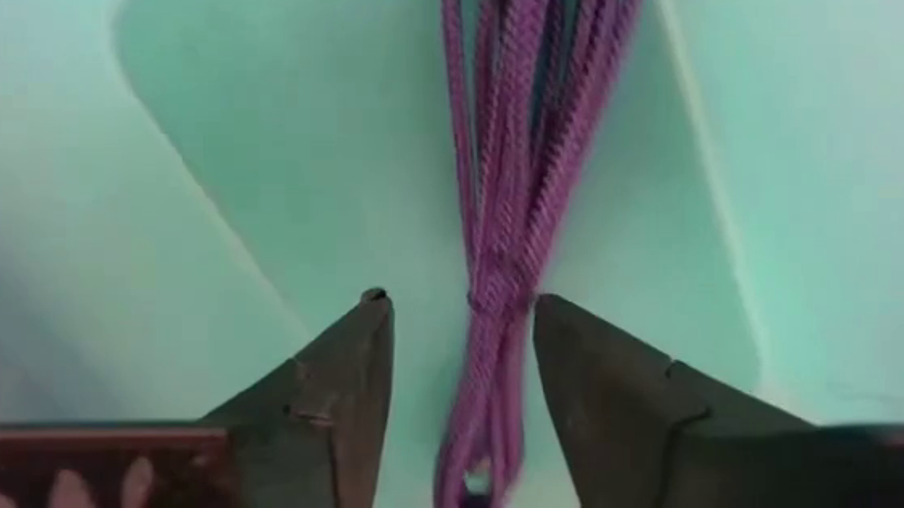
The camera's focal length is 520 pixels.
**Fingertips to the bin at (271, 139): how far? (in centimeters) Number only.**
6.0

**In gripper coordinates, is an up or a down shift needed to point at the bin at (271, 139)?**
up

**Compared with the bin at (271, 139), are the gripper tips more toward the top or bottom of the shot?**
bottom

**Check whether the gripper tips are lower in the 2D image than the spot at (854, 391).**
no

